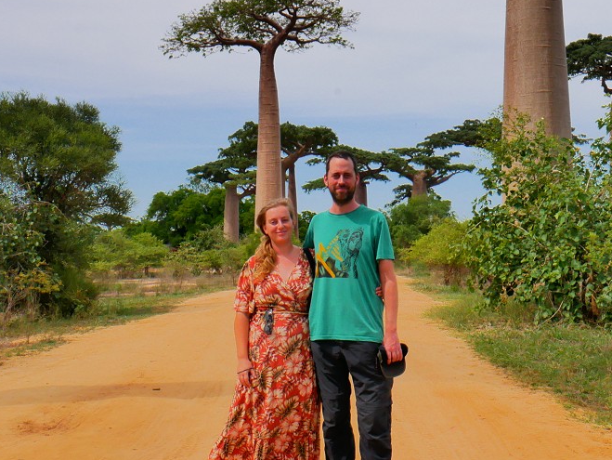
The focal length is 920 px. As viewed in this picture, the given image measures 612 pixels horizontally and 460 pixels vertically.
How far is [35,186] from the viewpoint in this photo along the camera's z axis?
2038 cm

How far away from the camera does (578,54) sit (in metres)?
22.0

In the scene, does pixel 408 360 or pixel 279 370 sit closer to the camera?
pixel 279 370

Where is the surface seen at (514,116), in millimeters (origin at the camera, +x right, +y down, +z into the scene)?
(2921, -1585, 12714)

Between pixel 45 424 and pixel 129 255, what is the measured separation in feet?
87.3

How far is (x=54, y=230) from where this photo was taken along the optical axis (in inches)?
667

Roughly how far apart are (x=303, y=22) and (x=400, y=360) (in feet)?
69.9

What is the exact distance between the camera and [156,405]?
21.9ft

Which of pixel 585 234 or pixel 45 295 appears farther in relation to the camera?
pixel 45 295

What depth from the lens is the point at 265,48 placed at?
24497 millimetres

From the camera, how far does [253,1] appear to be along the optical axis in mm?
23530

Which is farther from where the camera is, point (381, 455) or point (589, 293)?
point (589, 293)

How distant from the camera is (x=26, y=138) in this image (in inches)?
794

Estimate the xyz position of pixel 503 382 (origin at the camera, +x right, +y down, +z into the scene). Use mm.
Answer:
(1568, 1199, 7330)

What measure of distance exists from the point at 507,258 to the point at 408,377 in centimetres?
400

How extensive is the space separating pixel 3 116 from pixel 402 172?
842 inches

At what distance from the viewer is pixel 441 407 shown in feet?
20.7

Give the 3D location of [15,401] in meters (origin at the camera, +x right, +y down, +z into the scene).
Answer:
(-2.06, 1.21, 6.97)

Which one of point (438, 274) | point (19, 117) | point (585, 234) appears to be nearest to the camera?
point (585, 234)

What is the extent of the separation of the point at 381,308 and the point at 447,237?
636 inches

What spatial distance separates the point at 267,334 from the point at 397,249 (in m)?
28.7

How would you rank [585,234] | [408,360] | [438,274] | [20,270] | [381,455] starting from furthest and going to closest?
[438,274], [20,270], [585,234], [408,360], [381,455]

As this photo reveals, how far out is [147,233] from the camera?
39466mm
